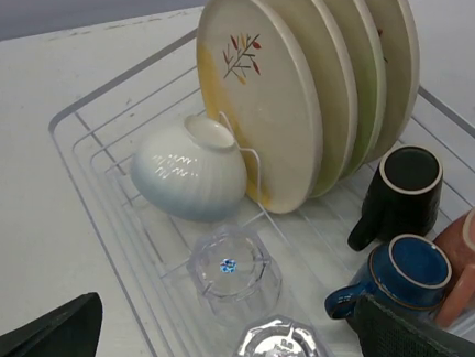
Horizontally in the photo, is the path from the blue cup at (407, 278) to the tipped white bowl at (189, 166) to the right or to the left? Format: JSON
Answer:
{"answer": "left"}
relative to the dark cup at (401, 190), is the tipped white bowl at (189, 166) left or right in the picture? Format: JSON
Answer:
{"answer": "left"}
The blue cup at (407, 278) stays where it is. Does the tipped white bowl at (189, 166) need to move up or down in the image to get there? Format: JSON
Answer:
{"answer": "down"}
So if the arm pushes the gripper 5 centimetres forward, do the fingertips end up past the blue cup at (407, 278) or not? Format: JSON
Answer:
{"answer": false}
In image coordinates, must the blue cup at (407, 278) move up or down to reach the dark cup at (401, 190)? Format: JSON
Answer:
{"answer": "up"}
